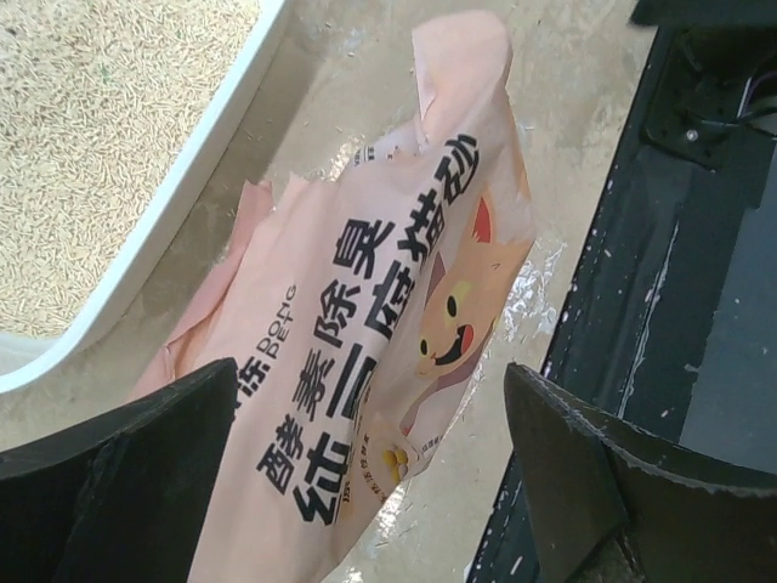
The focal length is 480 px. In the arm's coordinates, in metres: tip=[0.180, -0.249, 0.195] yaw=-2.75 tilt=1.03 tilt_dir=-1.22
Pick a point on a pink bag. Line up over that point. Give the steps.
Pink bag: at (355, 298)
Spot straight below the gripper: (369, 374)
Gap right in the image: about -0.005 m
Gap up in the image: about 0.027 m
Image right, in the arm's axes = (cos(yaw), sin(yaw)) = (cos(-2.75), sin(-2.75)) = (-0.924, -0.382)
Image up, in the arm's axes = (-sin(yaw), cos(yaw)) = (0.382, -0.924)
Move = gap right * image right + gap up * image up = -0.005 * (-0.924, -0.382) + 0.027 * (0.382, -0.924) = (0.015, -0.023) m
Goal = tip + move = (0.180, -0.249) + (0.015, -0.023) = (0.195, -0.272) m
Distance to move = sqrt(0.015^2 + (-0.023)^2) = 0.027 m
Lined up before moving (within 0.02 m)? 0.027 >= 0.02, so no
